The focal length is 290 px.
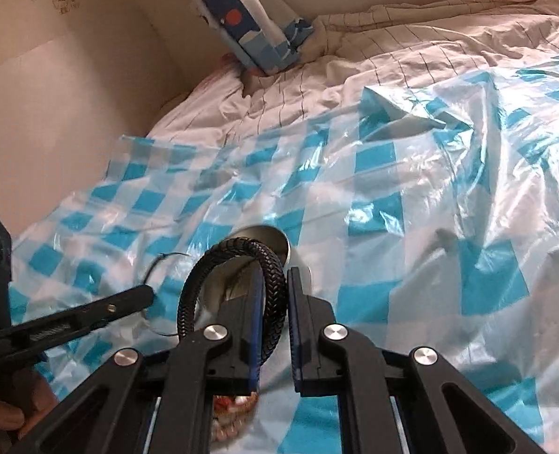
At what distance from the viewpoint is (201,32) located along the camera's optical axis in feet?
3.22

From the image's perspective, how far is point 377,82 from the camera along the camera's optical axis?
489 millimetres

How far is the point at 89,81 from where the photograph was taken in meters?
0.77

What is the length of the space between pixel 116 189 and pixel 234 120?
364 mm

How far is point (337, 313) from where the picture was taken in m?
0.22

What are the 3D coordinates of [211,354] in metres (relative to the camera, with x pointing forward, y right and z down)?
(0.073, -0.019, 0.036)

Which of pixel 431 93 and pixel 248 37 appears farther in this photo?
pixel 248 37

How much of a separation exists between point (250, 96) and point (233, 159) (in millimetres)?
375

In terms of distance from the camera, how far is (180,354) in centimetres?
7.0

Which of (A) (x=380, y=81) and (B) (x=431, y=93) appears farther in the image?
(A) (x=380, y=81)

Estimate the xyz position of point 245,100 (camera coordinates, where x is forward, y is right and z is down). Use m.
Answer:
(0.771, -0.098, -0.361)

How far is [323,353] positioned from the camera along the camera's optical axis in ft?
0.25

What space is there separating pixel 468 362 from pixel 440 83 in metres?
0.45

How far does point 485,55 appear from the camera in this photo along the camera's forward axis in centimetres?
40.4

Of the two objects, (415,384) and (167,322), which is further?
(167,322)

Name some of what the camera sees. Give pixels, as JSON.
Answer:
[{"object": "black braided bracelet", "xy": [226, 256]}, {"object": "cup", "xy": [273, 239]}]

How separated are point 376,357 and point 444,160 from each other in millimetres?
283

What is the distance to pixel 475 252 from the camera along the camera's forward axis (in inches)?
6.88
